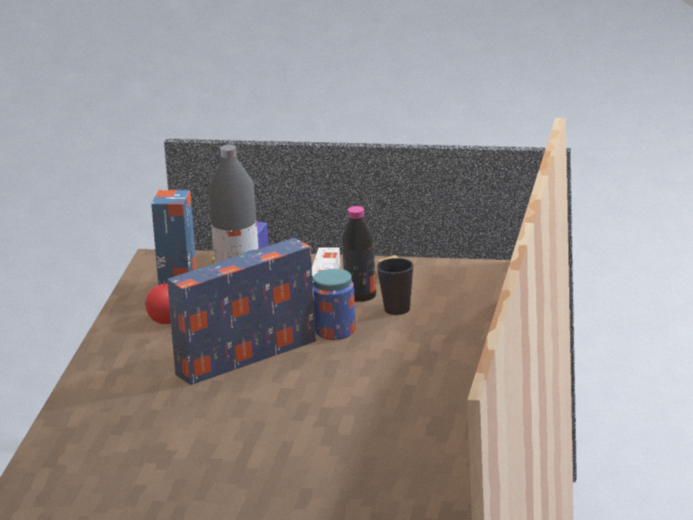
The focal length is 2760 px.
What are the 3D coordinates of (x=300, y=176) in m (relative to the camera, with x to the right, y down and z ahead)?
(-0.099, -0.178, 5.869)

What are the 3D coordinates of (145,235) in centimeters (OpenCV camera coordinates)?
(-53.7, -6.6, 739.3)

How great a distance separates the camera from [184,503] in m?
4.700

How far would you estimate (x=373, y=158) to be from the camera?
5.819 metres

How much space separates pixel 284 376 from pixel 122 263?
218.1 centimetres

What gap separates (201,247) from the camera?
235.61 inches

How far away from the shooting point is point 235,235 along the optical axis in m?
5.353

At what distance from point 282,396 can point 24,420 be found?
1.558m

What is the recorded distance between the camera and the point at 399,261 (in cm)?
533.9

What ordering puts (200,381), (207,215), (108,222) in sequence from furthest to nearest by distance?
(108,222) > (207,215) > (200,381)

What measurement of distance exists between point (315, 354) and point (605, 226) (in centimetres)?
224.4

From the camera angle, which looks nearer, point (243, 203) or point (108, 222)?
point (243, 203)

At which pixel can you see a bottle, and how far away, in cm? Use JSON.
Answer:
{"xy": [232, 208], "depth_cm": 532.9}

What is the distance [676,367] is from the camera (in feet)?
21.440

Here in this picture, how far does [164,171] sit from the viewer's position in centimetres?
779.2

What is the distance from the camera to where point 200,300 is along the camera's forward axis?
505.0 cm

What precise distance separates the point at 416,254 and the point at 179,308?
96.7cm

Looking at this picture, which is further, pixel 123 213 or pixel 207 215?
pixel 123 213
